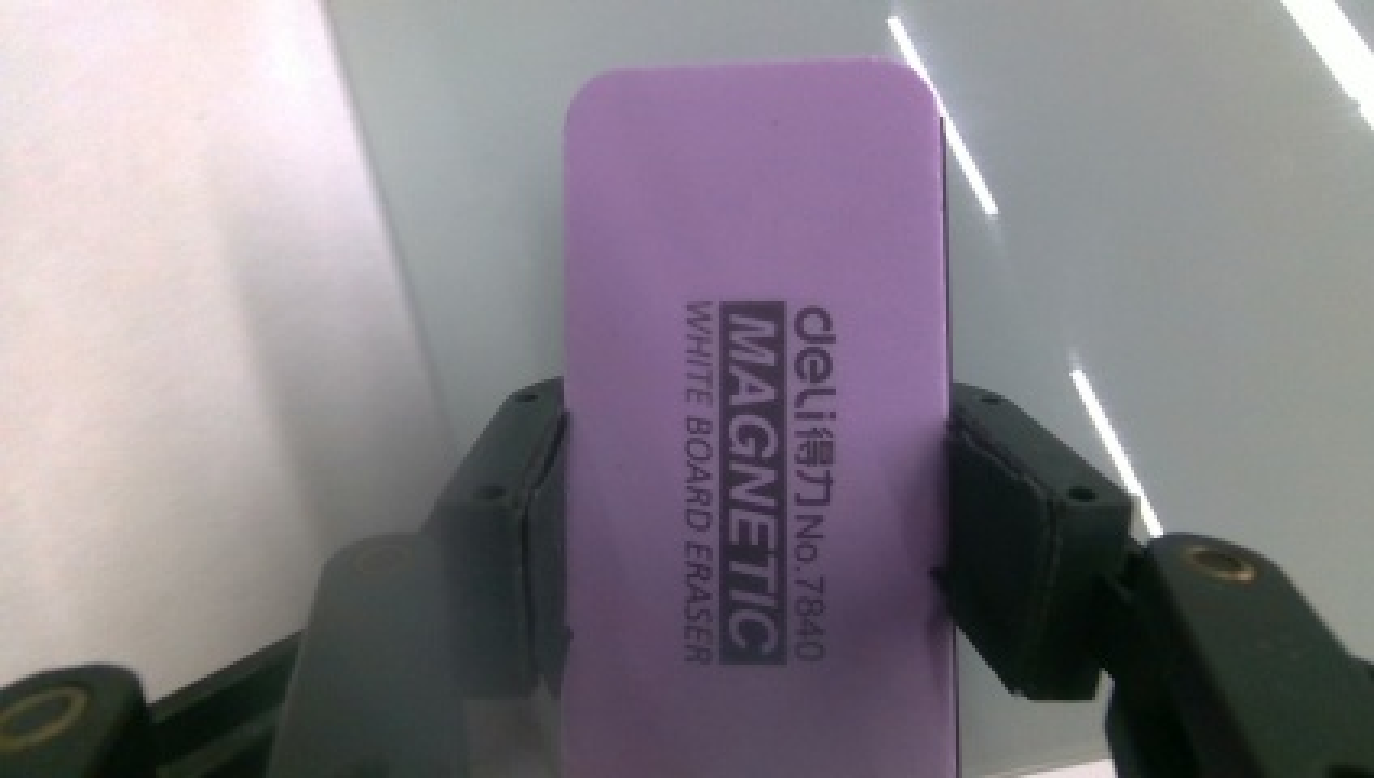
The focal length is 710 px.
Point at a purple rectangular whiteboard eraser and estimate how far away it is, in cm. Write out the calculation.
Location: (759, 653)
Edges: (571, 419), (944, 419)
Span in the image = 944 - 571 = 373 px
Real span ≈ 4.2 cm
Distance = focal length × real span / span in the image = 710 × 4.2 / 373 = 8.0 cm
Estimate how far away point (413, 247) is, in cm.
14.7
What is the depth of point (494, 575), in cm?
6.5
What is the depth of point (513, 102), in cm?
14.1
